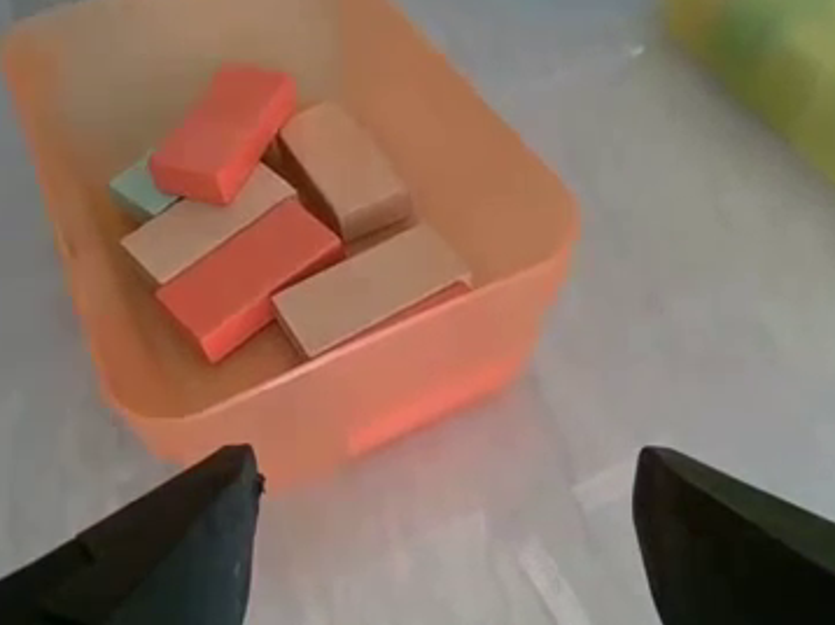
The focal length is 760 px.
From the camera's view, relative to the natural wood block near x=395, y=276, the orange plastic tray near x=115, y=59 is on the left.
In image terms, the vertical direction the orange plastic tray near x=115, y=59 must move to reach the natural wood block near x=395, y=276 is down.
